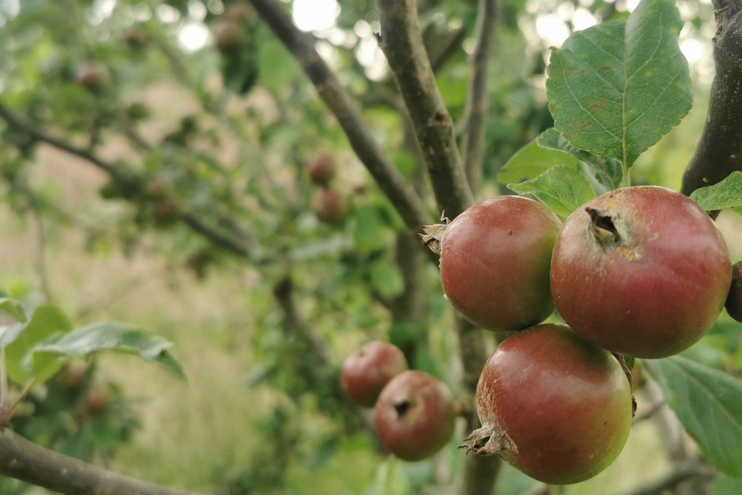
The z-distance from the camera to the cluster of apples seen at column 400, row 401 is 38.2 cm.
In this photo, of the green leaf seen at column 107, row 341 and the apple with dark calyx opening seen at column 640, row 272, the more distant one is the green leaf.
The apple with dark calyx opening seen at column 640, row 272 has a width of 5.5 cm.
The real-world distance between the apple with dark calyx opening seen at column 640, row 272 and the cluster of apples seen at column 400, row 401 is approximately 17.9 cm.
